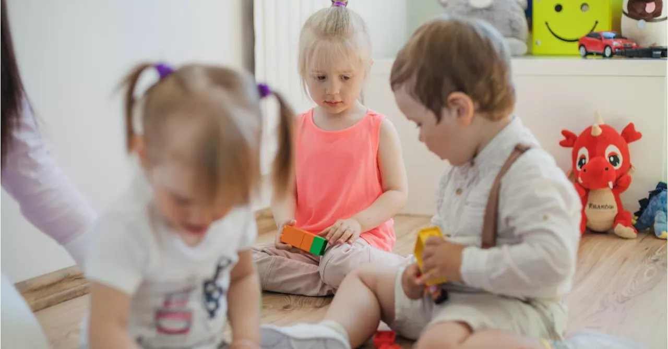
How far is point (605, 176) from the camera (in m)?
1.983
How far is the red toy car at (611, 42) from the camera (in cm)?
213.1
